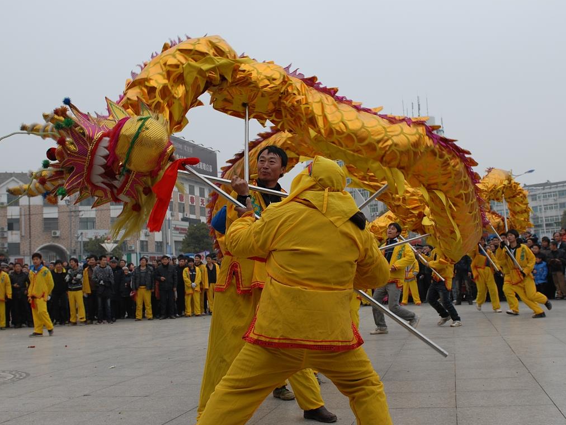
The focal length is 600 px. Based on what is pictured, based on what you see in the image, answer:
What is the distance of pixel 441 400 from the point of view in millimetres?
4108

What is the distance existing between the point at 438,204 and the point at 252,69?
1925 millimetres

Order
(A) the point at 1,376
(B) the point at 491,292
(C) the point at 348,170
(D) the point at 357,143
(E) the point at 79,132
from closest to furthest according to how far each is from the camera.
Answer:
(E) the point at 79,132 < (D) the point at 357,143 < (C) the point at 348,170 < (A) the point at 1,376 < (B) the point at 491,292

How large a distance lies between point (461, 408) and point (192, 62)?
2.84m

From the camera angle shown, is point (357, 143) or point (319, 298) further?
point (357, 143)

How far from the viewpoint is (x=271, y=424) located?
149 inches

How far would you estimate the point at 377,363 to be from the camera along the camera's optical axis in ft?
19.5

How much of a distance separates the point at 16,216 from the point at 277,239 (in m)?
45.4

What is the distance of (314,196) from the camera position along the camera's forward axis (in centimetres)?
277

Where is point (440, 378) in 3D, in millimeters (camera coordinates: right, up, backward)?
(1298, -1365, -4930)

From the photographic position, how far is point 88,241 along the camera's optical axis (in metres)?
40.0

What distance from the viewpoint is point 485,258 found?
12.1m

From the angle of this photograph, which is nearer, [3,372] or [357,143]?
[357,143]

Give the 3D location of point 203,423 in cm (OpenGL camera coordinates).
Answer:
(-33, -88, -253)

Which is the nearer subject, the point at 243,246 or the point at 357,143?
the point at 243,246

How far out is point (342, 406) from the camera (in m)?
4.17

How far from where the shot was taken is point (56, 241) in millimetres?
43438

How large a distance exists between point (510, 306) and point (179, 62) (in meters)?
8.35

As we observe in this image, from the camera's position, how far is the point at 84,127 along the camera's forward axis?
3.29 meters

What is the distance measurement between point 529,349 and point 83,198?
484 cm

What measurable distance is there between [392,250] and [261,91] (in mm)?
4893

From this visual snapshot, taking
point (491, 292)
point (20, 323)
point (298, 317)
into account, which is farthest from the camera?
point (20, 323)

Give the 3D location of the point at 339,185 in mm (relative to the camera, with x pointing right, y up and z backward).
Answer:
(267, 130, -2850)
